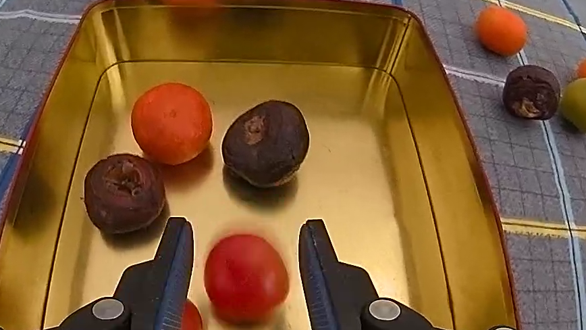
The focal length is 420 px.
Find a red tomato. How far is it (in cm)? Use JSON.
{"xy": [246, 282], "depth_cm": 13.3}
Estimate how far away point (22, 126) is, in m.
0.213
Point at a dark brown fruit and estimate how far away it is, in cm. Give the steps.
Location: (265, 144)
Edge pixels: (245, 181), (288, 103)
Size in the image = sqrt((288 - 245)^2 + (181 - 103)^2) = 89 px
True size: about 4.0 cm
Distance = focal length * true size / size in the image = 420 * 4.0 / 89 = 18.9 cm
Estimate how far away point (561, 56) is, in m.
0.271
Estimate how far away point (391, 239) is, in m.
0.179
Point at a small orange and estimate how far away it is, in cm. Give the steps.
Location: (171, 113)
Edge pixels: (159, 84), (185, 161)
Size in the image = sqrt((185 - 159)^2 + (161 - 84)^2) = 81 px
True size: about 3.7 cm
Distance = focal length * true size / size in the image = 420 * 3.7 / 81 = 19.2 cm
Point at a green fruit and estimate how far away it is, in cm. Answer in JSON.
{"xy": [584, 105], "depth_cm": 20.3}
